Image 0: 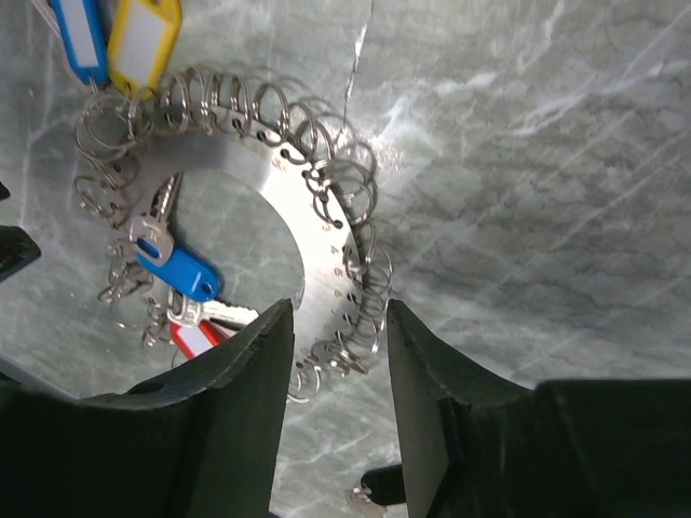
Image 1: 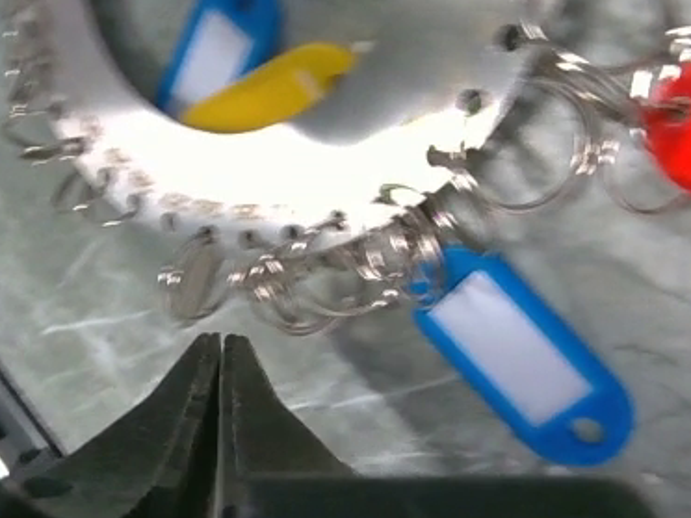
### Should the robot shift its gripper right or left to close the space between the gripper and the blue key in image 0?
left

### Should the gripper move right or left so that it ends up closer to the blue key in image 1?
right

